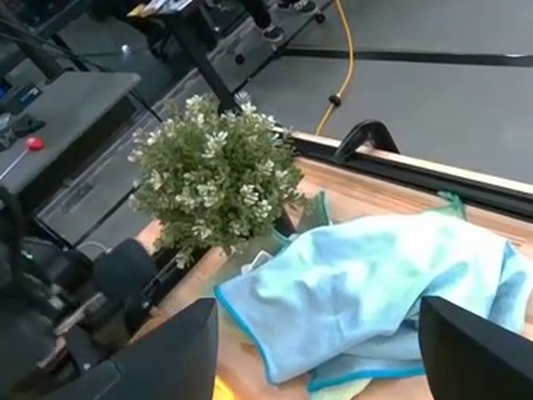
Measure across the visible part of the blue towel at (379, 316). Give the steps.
Actual size ≈ 15.9 cm
Edge pixels: (365, 218), (388, 377)
Size in pixels = sqrt((388 - 365)^2 + (377 - 218)^2) = 161 px
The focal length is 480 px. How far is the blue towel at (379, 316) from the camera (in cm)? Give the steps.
Depth = focal length * actual size / size in pixels = 480 * 15.9 / 161 = 47.4 cm
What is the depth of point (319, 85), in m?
2.828
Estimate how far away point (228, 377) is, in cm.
52.6
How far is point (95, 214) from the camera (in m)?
2.906
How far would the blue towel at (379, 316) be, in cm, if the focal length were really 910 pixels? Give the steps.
Depth = focal length * actual size / size in pixels = 910 * 15.9 / 161 = 89.9 cm
